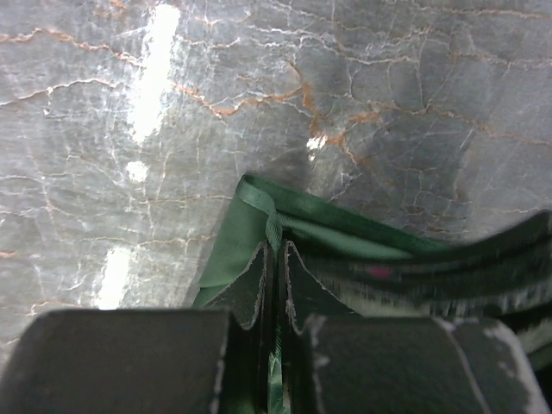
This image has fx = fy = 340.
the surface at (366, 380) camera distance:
0.030 m
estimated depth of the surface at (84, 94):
0.134 m
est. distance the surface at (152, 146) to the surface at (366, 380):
0.139 m
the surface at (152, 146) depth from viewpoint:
0.146 m
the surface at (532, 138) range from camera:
0.153 m
